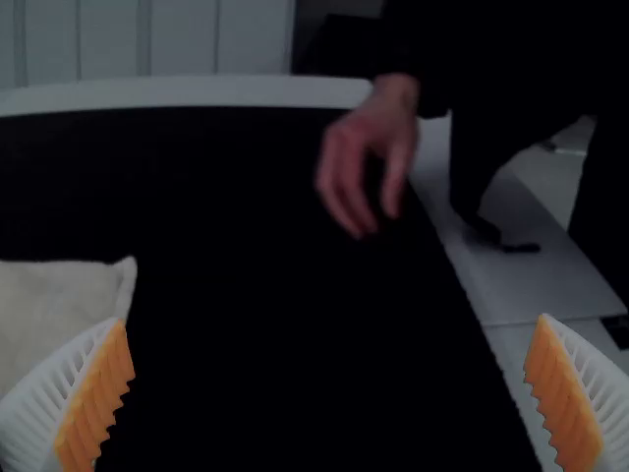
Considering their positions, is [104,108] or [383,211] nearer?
[383,211]

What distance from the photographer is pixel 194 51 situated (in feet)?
10.675

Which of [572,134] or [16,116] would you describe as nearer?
[16,116]

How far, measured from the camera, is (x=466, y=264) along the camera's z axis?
508 millimetres

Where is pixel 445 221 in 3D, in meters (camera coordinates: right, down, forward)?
(0.134, -0.027, 0.579)

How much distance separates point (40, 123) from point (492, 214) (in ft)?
2.258

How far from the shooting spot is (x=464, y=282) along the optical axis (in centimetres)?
48.1

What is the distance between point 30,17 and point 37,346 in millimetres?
3537

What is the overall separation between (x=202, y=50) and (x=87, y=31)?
83.9 cm

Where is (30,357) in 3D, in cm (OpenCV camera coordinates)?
(-21.3, 8.1, 33.5)

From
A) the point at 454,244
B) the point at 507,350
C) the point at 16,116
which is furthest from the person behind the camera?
the point at 16,116

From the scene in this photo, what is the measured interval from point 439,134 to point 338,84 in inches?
12.09

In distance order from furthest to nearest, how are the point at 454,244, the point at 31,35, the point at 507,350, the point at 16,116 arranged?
the point at 31,35
the point at 16,116
the point at 454,244
the point at 507,350

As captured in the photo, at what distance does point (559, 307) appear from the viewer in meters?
0.457

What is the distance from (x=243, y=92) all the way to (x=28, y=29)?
118.65 inches

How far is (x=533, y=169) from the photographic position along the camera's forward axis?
289.6 centimetres

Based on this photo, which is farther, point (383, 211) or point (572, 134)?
point (572, 134)

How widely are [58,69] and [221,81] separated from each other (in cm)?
283.5

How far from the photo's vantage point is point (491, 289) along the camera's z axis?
47.5cm

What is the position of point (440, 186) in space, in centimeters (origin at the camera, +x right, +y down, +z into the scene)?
(14.7, -7.4, 65.7)

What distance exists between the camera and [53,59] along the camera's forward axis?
311.2cm

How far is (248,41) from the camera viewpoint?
3257mm

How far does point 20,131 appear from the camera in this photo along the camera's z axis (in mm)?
720
